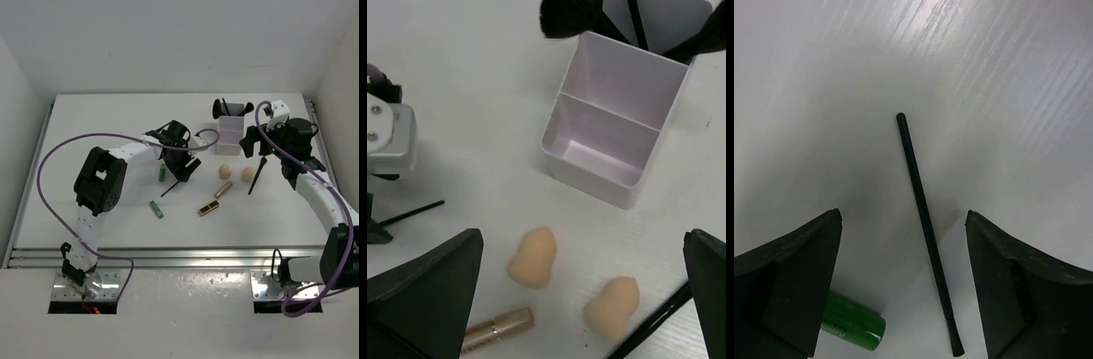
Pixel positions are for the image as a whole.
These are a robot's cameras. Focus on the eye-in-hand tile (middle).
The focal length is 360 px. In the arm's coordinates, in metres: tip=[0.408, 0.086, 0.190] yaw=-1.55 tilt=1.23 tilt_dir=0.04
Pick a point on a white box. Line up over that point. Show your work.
White box: pixel (610, 125)
Spot straight below the gripper: (599, 288)
Error right in the image ≈ 0.015 m
Error up in the image ≈ 0.131 m
Image right, in the arm's axes = (cos(yaw), sin(yaw)) = (cos(-1.55), sin(-1.55)) = (0.021, -1.000)
Image up, in the arm's axes = (-sin(yaw), cos(yaw)) = (1.000, 0.021)
Move = error right × image right + error up × image up = 0.015 × (0.021, -1.000) + 0.131 × (1.000, 0.021) = (0.131, -0.012) m
Goal = tip + move = (0.408, 0.086) + (0.131, -0.012) = (0.539, 0.074) m
Length of the move = √(0.131² + (-0.012)²) = 0.132 m
Lined up before the move (within 0.02 m)? 0.132 ≥ 0.02, so no
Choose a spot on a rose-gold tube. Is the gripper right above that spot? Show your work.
Rose-gold tube: pixel (498, 327)
Spot straight below the gripper: (599, 288)
Error right in the image ≈ -0.089 m
Error up in the image ≈ -0.034 m
Image right, in the arm's axes = (cos(yaw), sin(yaw)) = (cos(-1.55), sin(-1.55)) = (0.021, -1.000)
Image up, in the arm's axes = (-sin(yaw), cos(yaw)) = (1.000, 0.021)
Move = error right × image right + error up × image up = -0.089 × (0.021, -1.000) + (-0.034) × (1.000, 0.021) = (-0.036, 0.088) m
Goal = tip + move = (0.408, 0.086) + (-0.036, 0.088) = (0.372, 0.174) m
Length of the move = √((-0.036)² + 0.088²) = 0.095 m
Lined up (within 0.02 m)? 0.095 ≥ 0.02, so no
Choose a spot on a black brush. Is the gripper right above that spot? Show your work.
Black brush: pixel (641, 331)
Spot straight below the gripper: (599, 288)
Error right in the image ≈ 0.037 m
Error up in the image ≈ -0.039 m
Image right, in the arm's axes = (cos(yaw), sin(yaw)) = (cos(-1.55), sin(-1.55)) = (0.021, -1.000)
Image up, in the arm's axes = (-sin(yaw), cos(yaw)) = (1.000, 0.021)
Move = error right × image right + error up × image up = 0.037 × (0.021, -1.000) + (-0.039) × (1.000, 0.021) = (-0.038, -0.038) m
Goal = tip + move = (0.408, 0.086) + (-0.038, -0.038) = (0.370, 0.048) m
Length of the move = √((-0.038)² + (-0.038)²) = 0.054 m
Lined up (within 0.02 m)? 0.054 ≥ 0.02, so no
